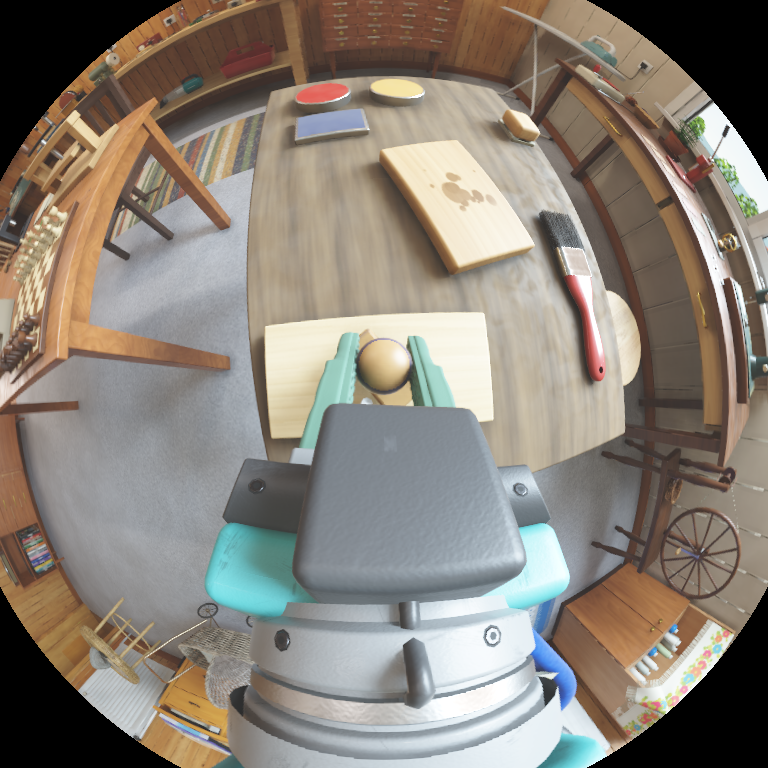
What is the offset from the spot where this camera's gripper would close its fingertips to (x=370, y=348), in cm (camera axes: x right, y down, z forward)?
(-0.6, 0.7, -3.5)

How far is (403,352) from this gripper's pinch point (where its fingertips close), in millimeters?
36

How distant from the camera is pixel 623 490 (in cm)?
102.8

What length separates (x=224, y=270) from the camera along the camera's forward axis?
0.924m

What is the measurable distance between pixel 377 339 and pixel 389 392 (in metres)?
0.028

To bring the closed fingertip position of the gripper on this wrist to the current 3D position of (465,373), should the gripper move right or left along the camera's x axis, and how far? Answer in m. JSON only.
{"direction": "right", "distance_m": 0.072}

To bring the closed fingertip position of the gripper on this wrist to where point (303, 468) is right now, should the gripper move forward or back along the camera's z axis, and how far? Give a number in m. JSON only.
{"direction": "back", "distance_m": 0.105}

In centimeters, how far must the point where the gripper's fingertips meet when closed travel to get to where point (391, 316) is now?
6.1

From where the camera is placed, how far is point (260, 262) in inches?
9.04

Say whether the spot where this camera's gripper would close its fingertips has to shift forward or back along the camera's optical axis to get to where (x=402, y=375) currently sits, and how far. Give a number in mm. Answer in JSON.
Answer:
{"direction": "back", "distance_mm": 34}

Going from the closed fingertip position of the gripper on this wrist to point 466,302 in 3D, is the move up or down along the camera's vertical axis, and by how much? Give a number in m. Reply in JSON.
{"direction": "up", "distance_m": 0.055}

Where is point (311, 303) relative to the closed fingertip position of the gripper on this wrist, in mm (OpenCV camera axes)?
(-67, -51, 65)

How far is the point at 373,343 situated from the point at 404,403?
68 millimetres

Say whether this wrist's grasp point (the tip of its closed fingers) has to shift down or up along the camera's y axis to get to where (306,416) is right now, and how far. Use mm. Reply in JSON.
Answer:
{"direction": "down", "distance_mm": 52}

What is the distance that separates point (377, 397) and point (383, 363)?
2.50 inches

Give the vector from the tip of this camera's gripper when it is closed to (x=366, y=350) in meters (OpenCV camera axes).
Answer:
(-0.008, 0.008, -0.035)

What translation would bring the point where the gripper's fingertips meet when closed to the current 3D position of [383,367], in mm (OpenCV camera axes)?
(1, 17, -39)

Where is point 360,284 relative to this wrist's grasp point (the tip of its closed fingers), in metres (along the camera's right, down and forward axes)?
(-0.021, -0.069, 0.068)

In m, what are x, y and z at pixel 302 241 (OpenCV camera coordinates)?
(-0.084, -0.146, 0.232)

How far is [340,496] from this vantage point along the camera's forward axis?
3.3cm
